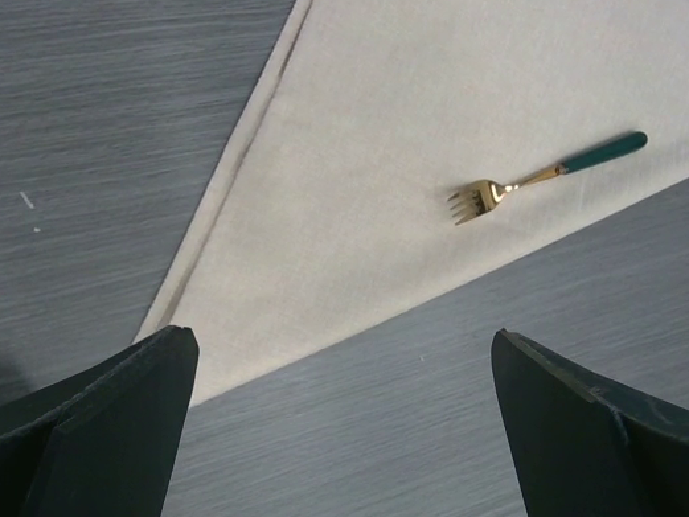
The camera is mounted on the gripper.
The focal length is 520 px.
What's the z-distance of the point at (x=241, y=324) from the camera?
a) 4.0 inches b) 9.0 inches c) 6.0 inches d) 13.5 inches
d
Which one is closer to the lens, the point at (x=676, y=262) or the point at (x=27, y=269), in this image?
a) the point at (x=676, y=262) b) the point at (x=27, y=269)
b
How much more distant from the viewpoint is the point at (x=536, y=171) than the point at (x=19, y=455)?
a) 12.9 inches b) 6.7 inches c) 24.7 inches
a
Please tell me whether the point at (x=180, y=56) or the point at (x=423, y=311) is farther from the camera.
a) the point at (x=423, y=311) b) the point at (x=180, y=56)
a
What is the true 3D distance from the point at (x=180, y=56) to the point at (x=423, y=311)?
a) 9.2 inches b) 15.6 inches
a
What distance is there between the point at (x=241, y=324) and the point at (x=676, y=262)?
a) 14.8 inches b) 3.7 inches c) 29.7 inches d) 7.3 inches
a
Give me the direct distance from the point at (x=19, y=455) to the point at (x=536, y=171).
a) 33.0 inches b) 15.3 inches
b
